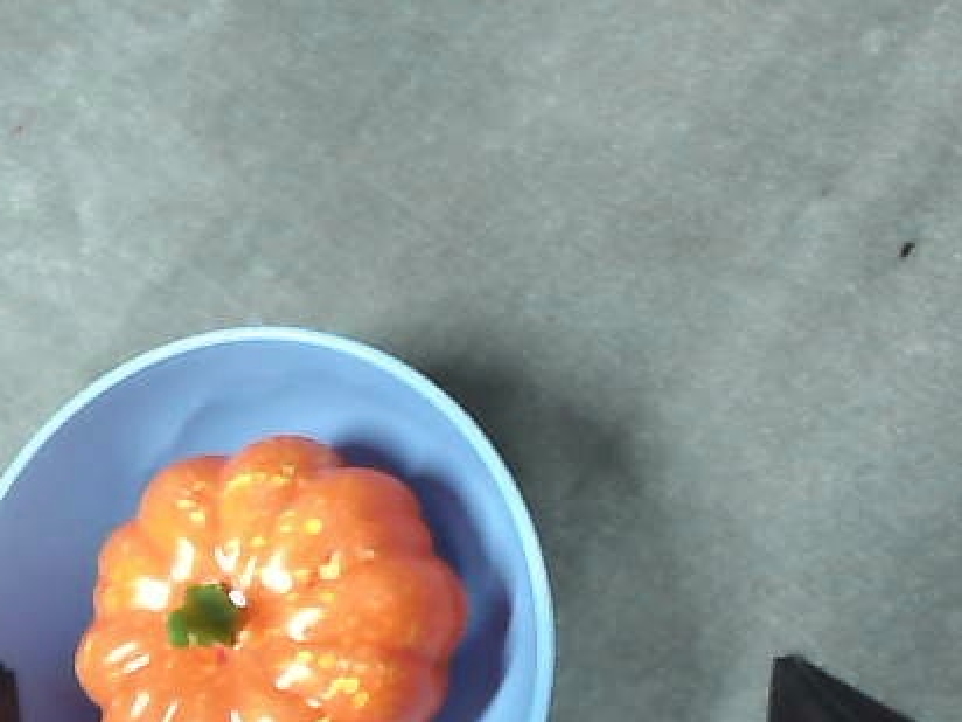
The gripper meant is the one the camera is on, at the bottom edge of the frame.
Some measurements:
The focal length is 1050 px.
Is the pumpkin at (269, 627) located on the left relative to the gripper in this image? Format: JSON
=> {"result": true}
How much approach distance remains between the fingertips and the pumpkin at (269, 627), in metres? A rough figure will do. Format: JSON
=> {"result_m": 0.08}
